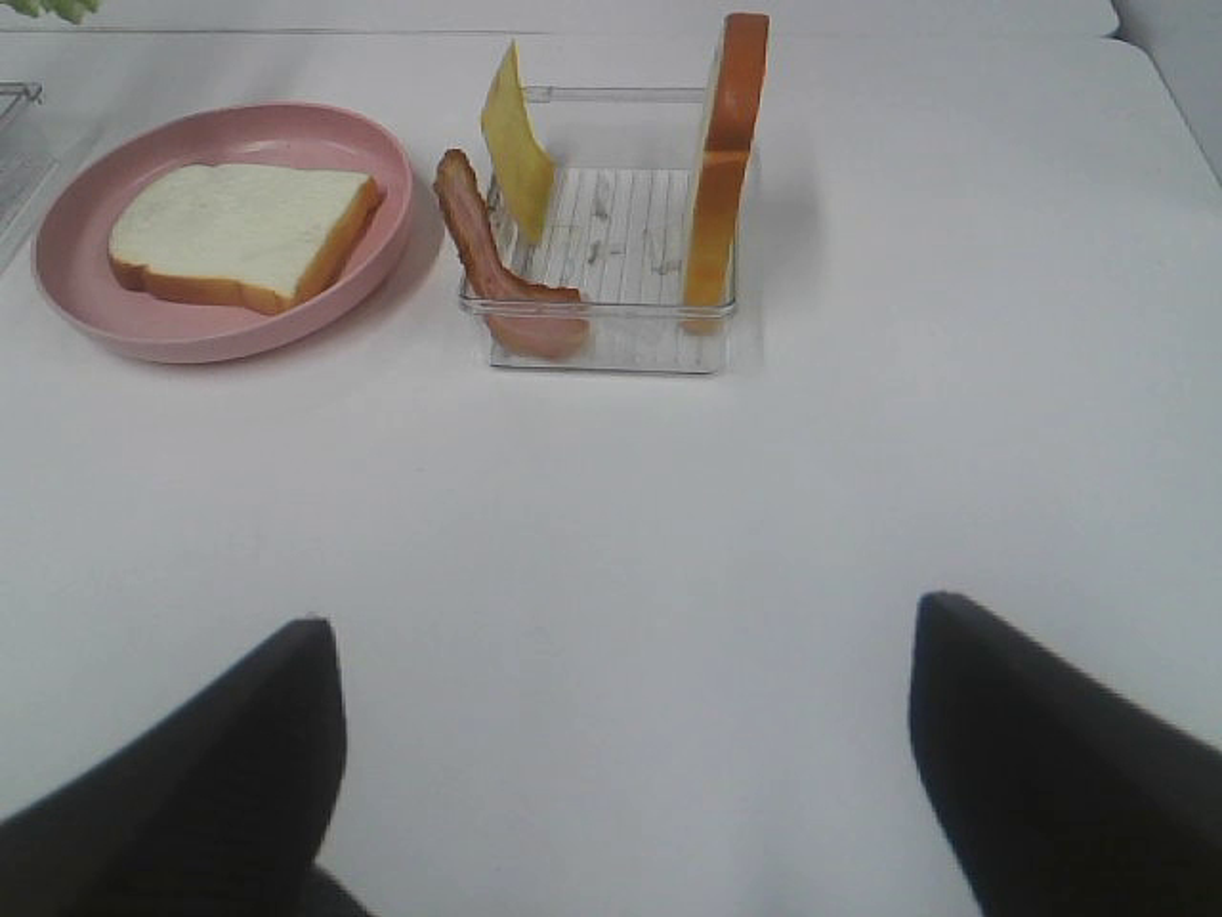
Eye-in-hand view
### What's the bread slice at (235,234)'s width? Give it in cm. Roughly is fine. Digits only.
13

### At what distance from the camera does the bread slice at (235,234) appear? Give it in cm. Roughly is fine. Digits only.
52

